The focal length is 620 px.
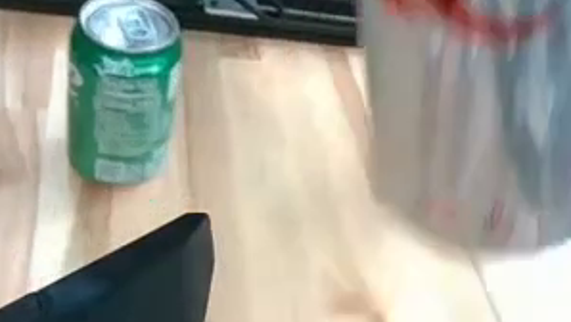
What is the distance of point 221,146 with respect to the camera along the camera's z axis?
0.502m

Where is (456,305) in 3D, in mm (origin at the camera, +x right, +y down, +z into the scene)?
(126, 106, 446)

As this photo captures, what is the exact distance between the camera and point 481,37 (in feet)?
0.356

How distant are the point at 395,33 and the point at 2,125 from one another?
413mm

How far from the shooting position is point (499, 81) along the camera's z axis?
0.374 feet

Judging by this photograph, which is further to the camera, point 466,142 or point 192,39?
point 192,39

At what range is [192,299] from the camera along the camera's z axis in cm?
10.1

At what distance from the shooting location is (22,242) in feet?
1.348

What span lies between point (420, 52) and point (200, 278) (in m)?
0.057

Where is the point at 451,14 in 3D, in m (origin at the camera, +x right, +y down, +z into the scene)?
(0.030, -0.026, 0.108)

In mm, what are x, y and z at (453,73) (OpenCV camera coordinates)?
(32, -17, 116)

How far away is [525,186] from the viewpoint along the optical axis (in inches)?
5.10

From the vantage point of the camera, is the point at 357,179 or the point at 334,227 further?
the point at 357,179

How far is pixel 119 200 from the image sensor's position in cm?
44.8

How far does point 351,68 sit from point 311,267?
24.1 cm

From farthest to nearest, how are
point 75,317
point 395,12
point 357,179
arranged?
1. point 357,179
2. point 395,12
3. point 75,317

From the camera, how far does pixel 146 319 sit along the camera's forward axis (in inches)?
3.43

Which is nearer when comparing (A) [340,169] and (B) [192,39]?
(A) [340,169]

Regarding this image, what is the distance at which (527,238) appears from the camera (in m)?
0.137

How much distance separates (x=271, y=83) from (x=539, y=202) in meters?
0.448

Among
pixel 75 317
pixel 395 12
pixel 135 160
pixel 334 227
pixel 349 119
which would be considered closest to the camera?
pixel 75 317

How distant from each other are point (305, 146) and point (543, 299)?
0.227 meters

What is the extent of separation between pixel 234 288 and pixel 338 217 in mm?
101
